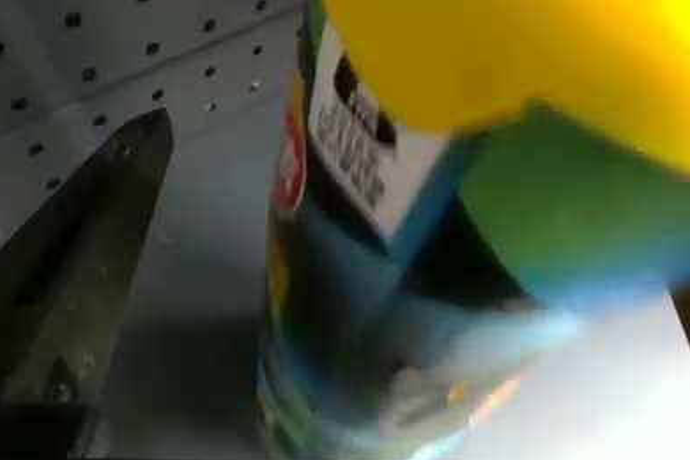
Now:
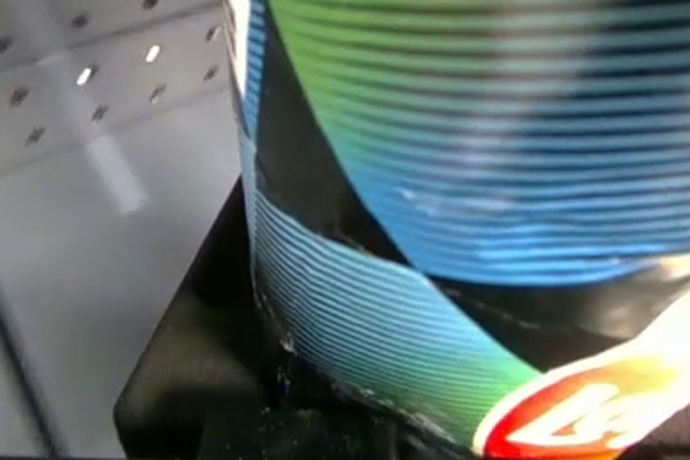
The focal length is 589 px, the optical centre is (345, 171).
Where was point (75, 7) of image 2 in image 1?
[83, 65]
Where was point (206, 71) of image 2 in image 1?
[209, 105]
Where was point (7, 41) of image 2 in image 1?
[23, 101]
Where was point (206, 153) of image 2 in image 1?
[215, 183]
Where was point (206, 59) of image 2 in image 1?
[208, 93]
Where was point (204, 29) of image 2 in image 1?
[204, 65]
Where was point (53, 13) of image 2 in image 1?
[65, 69]
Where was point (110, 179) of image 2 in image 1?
hidden
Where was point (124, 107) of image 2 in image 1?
hidden
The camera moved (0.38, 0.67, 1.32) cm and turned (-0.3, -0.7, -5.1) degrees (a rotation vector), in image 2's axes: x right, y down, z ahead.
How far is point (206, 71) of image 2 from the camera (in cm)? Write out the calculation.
In image 1: (209, 105)
Lens distortion: small
With the camera's turn undone = (209, 105) rotated by (0.3, 0.7, 5.1) degrees = (223, 91)
Disparity in y = 91 - 71 = 20 px
Pixels from centre = 91 - 171 = -80 px
Depth = (focal length × move down - pixels from centre × move ahead) / disparity = (589 × 0.67 - (-80) × 1.32) / 20 = (394.63 - (-105.6)) / 20 = 500.23 / 20 = 25.0 cm
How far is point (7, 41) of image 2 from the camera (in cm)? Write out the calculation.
In image 1: (23, 101)
Lens distortion: small
With the camera's turn undone = (23, 101) rotated by (0.3, 0.7, 5.1) degrees = (40, 70)
Disparity in x = 40 - 7 = 33 px
Pixels from centre = 40 - 345 = -305 px
Depth = (focal length × move right - pixels from centre × move ahead) / disparity = (589 × 0.38 - (-305) × 1.32) / 33 = (223.82 - (-402.6)) / 33 = 626.42 / 33 = 19.0 cm
